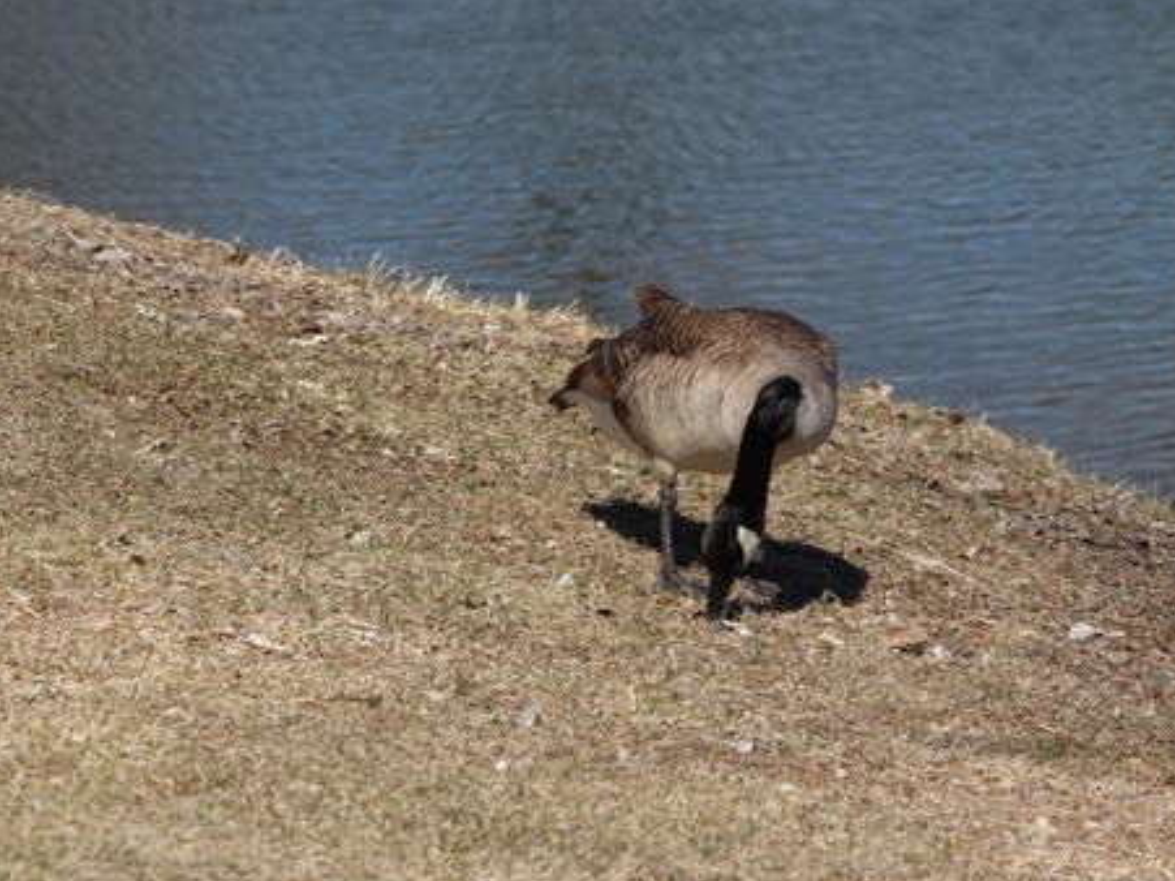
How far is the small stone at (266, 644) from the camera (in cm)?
1731.2
